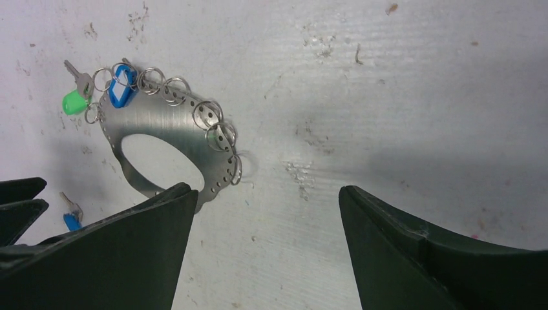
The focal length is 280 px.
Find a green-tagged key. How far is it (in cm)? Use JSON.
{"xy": [75, 103], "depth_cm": 31.1}
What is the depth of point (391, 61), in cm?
15.1
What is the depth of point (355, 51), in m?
0.159
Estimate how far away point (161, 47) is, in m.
0.230
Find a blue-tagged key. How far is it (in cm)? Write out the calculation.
Pixel: (122, 93)
Opposite edges: (111, 82), (136, 93)
Size in pixels = √((136 − 111)² + (93 − 82)²) = 27 px
Actual size ≈ 2.6 cm
Depth = focal length × actual size ÷ size in pixels = 280 × 2.6 ÷ 27 = 27.0 cm
